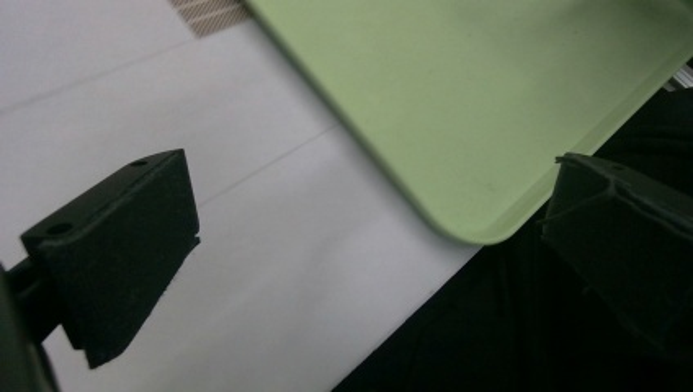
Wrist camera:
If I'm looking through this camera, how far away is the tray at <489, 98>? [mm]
240 millimeters, roughly.
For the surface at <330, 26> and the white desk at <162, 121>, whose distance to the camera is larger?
The more distant is the surface at <330, 26>.
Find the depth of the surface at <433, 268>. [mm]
189 millimeters or so.
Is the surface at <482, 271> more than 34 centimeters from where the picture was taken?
No
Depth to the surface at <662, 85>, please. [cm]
The depth is 26.8 centimeters.
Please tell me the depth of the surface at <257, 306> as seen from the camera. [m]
I'd say 0.162 meters.
